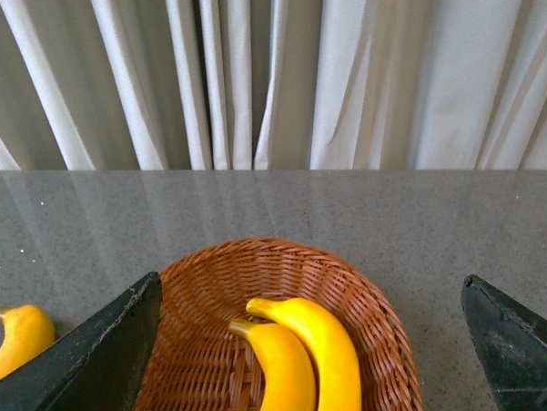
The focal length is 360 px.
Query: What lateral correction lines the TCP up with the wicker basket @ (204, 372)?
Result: Left: 78 mm
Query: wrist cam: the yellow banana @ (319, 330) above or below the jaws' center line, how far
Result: Down: 183 mm
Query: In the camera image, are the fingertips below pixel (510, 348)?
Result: No
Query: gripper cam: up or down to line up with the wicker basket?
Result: Down
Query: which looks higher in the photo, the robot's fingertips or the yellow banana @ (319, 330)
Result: The robot's fingertips
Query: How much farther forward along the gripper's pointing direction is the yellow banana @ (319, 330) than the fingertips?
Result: ~140 mm
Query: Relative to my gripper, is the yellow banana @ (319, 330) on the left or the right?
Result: Right
